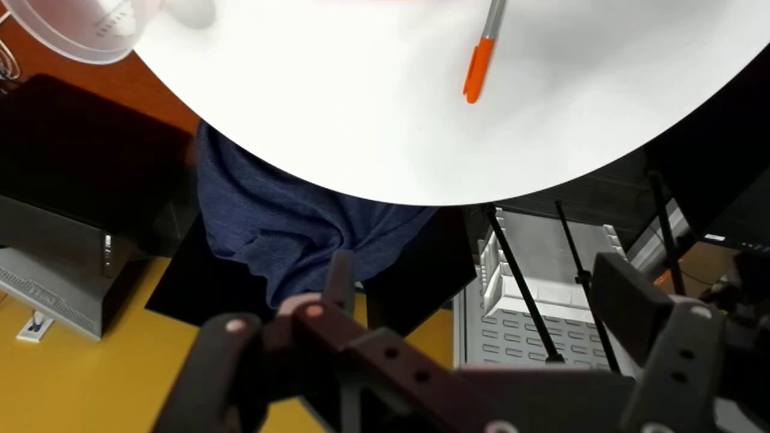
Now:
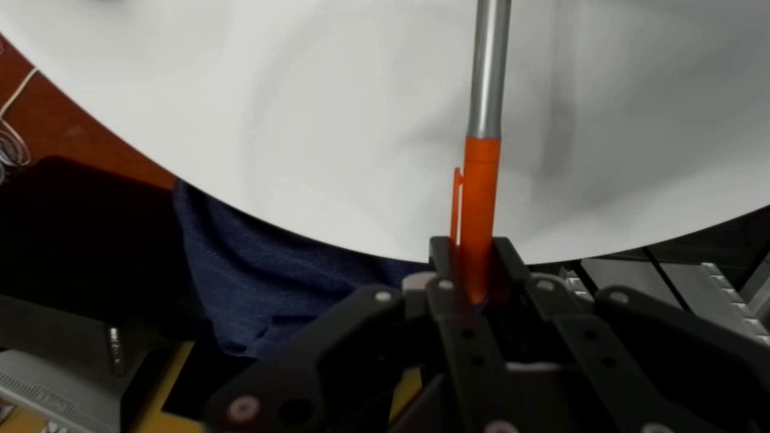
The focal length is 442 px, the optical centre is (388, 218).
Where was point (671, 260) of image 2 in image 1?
[577, 219]
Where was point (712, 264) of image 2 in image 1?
[611, 226]
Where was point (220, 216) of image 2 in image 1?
[231, 154]
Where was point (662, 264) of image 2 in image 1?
[568, 223]
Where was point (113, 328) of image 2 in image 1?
[108, 235]
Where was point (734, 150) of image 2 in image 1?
[537, 151]
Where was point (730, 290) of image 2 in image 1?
[619, 247]
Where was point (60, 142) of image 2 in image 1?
[46, 62]
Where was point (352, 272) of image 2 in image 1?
[319, 202]
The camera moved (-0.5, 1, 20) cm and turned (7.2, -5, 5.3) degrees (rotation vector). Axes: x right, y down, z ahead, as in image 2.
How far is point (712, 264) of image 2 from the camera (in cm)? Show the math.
Match in image 1: (611, 226)
Lens distortion: small
Corrected for the turn = (611, 226) rotated by (-7.2, 5, -5.3) degrees = (666, 260)
Parallax in x = 666 - 712 = -46 px
Pixels from centre = 666 - 388 = 278 px
Depth = (focal length × move right - pixels from centre × move ahead) / parallax = (442 × (-0.5) - 278 × 20) / (-46) = (-221 - 5560) / (-46) = -5781 / (-46) = 125.7 cm
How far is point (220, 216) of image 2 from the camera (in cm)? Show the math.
Match in image 1: (231, 154)
Lens distortion: small
Corrected for the turn = (231, 154) rotated by (-7.2, 5, -5.3) degrees = (272, 223)
Parallax in x = 272 - 220 = 52 px
Pixels from centre = 272 - 388 = -116 px
Depth = (focal length × move right - pixels from centre × move ahead) / parallax = (442 × (-0.5) - (-116) × 20) / 52 = (-221 - (-2320)) / 52 = 2099 / 52 = 40.4 cm
